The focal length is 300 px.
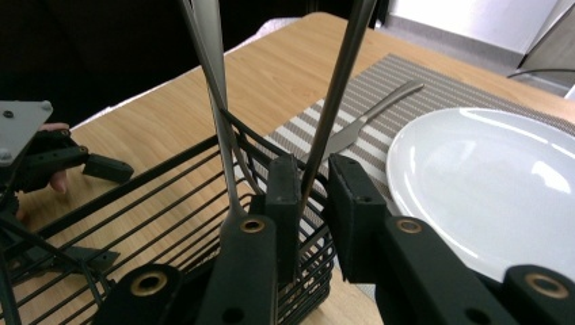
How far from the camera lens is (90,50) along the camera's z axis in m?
0.961

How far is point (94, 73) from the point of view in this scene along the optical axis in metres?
1.002

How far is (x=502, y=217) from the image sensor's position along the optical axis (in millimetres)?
245

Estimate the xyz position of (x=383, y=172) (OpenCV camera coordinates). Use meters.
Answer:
(0.094, 0.010, 0.289)

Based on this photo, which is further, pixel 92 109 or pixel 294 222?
pixel 92 109

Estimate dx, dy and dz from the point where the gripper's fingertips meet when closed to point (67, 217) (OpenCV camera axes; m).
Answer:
(-0.099, 0.016, 0.008)

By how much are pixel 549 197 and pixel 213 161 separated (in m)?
0.313

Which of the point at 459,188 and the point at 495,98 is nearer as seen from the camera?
the point at 459,188

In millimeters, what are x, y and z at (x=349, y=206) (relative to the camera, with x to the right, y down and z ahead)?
(16, 12, 77)

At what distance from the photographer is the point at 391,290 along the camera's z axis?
69mm

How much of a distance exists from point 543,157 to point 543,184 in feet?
0.111

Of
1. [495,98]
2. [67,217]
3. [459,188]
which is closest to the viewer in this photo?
[67,217]

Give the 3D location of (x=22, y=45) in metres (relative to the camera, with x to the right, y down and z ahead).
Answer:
(-0.756, -0.334, 0.839)

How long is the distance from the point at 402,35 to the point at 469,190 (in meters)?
1.708

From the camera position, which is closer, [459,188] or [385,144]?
[459,188]

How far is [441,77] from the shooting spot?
387mm

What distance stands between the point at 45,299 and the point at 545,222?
1.325ft

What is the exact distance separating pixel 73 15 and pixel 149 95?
2.485 feet

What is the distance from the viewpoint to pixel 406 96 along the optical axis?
1.193 ft

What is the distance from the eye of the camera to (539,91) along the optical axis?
0.358m

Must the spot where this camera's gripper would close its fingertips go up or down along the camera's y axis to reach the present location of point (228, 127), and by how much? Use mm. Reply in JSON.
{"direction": "up", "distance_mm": 24}

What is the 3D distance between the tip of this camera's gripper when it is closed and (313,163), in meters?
0.033

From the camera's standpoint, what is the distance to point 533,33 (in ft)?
4.311

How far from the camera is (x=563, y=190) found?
0.847 feet

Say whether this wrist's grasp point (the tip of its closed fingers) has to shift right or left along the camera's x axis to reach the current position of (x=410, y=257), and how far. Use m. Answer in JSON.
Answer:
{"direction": "right", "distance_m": 0.016}

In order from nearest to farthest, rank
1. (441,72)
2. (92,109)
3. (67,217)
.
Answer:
(67,217), (441,72), (92,109)

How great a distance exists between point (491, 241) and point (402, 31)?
5.915 feet
